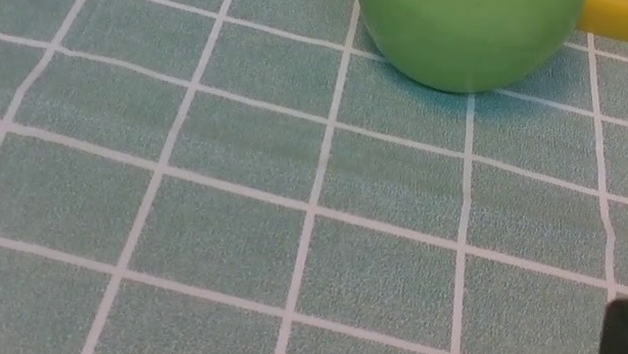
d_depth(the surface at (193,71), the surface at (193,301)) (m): 0.059
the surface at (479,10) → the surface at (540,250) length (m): 0.078
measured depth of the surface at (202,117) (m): 0.298
